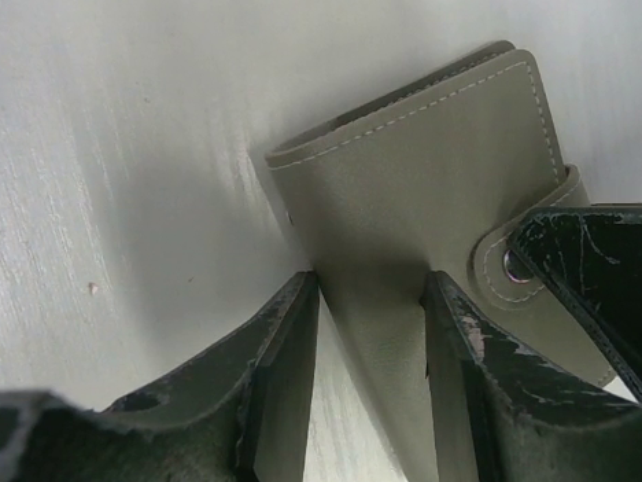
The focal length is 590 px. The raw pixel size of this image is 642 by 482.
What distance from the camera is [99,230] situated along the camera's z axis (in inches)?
5.31

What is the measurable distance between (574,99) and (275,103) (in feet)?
0.308

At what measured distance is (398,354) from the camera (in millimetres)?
155

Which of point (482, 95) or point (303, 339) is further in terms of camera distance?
point (482, 95)

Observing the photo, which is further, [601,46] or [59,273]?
[601,46]

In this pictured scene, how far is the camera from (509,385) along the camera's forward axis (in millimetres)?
77

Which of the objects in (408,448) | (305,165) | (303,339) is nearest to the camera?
(303,339)

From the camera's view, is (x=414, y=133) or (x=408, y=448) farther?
(x=408, y=448)

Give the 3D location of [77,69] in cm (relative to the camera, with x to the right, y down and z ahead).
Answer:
(-5.1, -3.6, 12.8)

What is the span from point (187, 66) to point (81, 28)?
2.2cm

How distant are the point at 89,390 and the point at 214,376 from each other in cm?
6.7

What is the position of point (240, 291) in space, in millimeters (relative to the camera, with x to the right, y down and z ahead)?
(-19, 12, 148)

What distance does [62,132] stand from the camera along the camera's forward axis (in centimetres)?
12.9

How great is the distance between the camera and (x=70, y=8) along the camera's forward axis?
0.126 meters

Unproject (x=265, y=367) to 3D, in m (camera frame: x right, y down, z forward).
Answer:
(-0.008, 0.018, 0.088)

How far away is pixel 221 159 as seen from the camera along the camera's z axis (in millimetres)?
141

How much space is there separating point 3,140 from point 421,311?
0.103m

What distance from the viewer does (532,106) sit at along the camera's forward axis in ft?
0.491

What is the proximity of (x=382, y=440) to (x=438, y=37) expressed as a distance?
0.113 m

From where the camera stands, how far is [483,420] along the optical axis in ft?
0.237

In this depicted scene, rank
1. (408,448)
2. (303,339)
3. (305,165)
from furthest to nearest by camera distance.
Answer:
(408,448), (305,165), (303,339)

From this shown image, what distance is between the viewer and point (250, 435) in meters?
0.072
